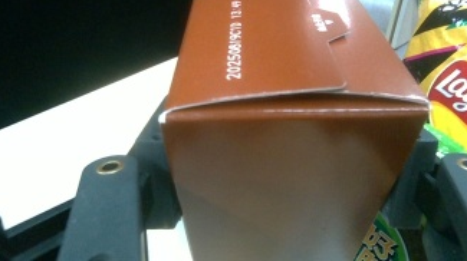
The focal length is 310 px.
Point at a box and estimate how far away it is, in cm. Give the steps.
Position in the image: (293, 116)
Edge pixels: (161, 122), (423, 122)
Apparent size = 423 - 161 = 262 px
True size ~ 5.1 cm
Distance = focal length * true size / apparent size = 310 * 5.1 / 262 = 6.0 cm
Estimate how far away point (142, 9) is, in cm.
117.1
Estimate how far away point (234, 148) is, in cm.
6.4
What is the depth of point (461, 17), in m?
0.160
